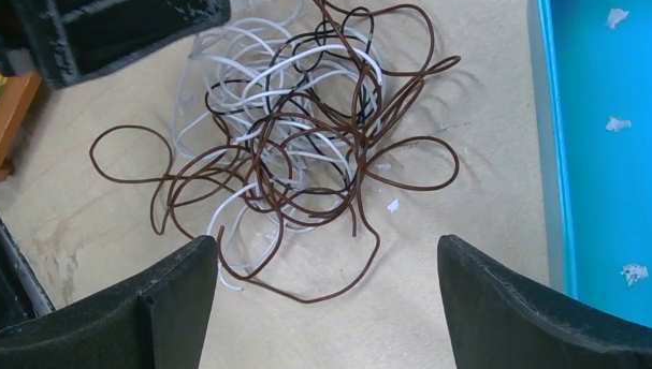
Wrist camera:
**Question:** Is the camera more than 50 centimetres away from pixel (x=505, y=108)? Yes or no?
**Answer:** No.

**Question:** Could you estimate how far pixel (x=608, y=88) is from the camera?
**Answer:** 21.3 centimetres.

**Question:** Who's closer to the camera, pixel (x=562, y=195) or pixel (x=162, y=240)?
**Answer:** Pixel (x=562, y=195).

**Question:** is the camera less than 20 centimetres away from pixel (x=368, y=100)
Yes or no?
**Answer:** No.

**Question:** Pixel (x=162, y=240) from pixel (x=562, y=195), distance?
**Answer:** 23.6 centimetres.

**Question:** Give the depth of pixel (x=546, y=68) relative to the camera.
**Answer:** 17.6 centimetres.

